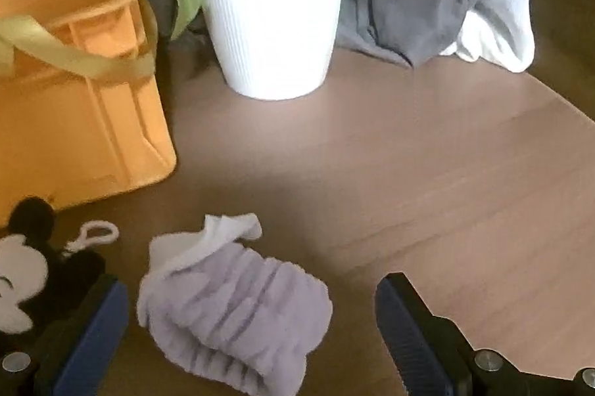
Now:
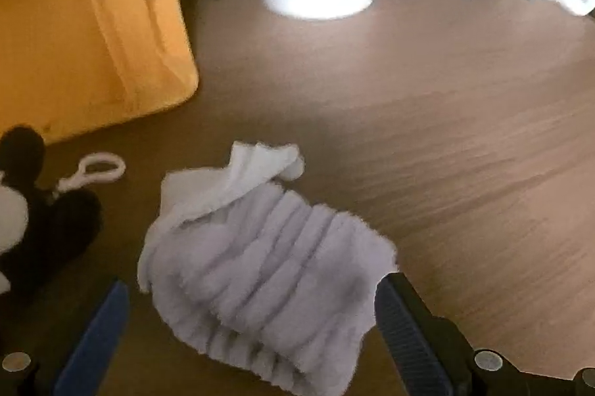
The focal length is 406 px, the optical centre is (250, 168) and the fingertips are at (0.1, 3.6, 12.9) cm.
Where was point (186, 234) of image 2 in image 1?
[174, 280]
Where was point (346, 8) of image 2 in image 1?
[301, 89]
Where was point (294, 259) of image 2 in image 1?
[252, 295]
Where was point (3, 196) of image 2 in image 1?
[26, 254]
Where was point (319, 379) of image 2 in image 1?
[275, 384]
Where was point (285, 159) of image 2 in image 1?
[246, 224]
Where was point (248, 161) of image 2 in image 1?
[217, 227]
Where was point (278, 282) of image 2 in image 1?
[241, 311]
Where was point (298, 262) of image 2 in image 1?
[255, 297]
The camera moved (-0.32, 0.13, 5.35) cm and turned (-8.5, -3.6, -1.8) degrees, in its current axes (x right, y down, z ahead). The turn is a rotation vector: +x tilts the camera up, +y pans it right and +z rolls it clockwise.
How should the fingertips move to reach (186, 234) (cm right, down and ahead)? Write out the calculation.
Match in image 1: (174, 280)
Lens distortion: too large to triangulate
Depth by eye ~ 13.1 cm
Right of the camera = (x - centre x) * depth / focal length = (186 - 250) * 13.1 / 406 = -2.1 cm
Down from the camera = (y - centre y) * depth / focal length = (234 - 168) * 13.1 / 406 = 2.1 cm
From the fingertips = (right, down, depth) - fingertips = (-2.1, 2.1, 13.1) - (0.1, 3.6, 12.9) = (-2.2, -1.5, 0.2) cm
Would the fingertips close on that exact spot? maybe
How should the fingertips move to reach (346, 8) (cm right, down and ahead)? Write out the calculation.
Match in image 1: (301, 89)
Lens distortion: too large to triangulate
Depth by eye ~ 30.2 cm
Right of the camera ~ 7.7 cm
Down from the camera ~ -12.9 cm
From the fingertips = (right, down, depth) - fingertips = (7.7, -12.9, 30.2) - (0.1, 3.6, 12.9) = (7.6, -16.5, 17.3) cm
Would the fingertips close on that exact spot? no
